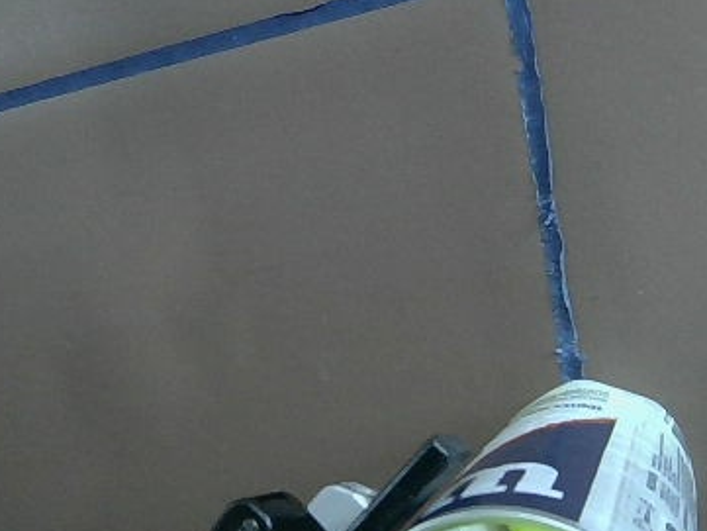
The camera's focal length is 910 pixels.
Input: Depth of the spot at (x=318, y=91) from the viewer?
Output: Roughly 428mm.
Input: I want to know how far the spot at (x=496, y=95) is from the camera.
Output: Roughly 399mm.
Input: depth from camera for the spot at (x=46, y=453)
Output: Roughly 489mm.
